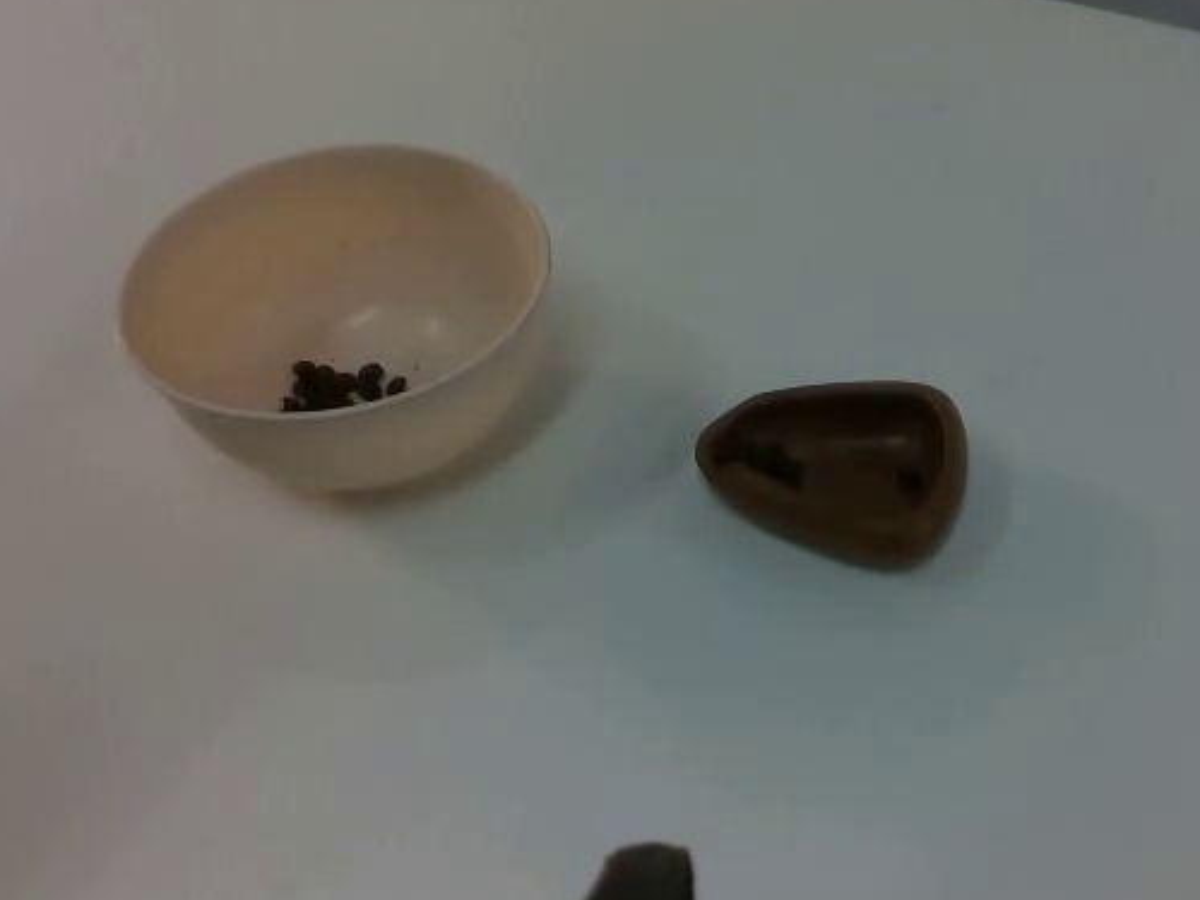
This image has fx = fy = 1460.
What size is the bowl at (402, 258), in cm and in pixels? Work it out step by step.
Real size ≈ 13.9 cm
Opposite edges: (121, 318), (537, 318)
Size in pixels = 537 − 121 = 416 px
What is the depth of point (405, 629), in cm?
48.9
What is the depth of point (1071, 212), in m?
0.62
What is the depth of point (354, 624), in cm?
49.2
